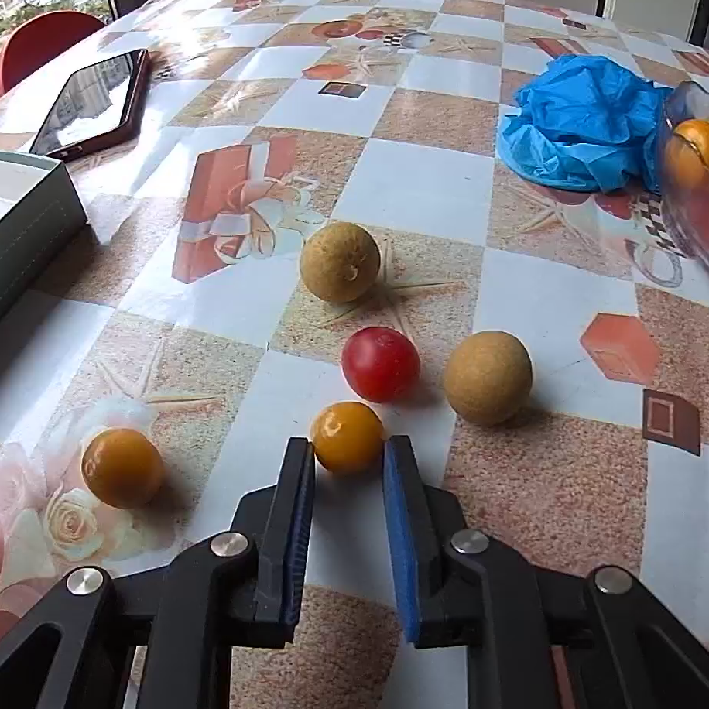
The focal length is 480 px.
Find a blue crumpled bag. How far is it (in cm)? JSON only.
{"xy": [582, 123], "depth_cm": 18.9}
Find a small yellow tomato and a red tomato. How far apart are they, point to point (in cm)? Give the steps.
Small yellow tomato: at (347, 436), depth: about 11.7 cm
Red tomato: at (381, 363), depth: about 12.8 cm
Difference in the image plane: about 2.0 cm
Depth difference = 12.8 - 11.7 = 1.1 cm
Total distance = sqrt(difference in the image plane^2 + depth difference^2) = sqrt(2.0^2 + 1.1^2) = 2.3 cm
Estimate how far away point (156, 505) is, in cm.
12.3
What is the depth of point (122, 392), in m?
0.145
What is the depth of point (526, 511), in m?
0.117
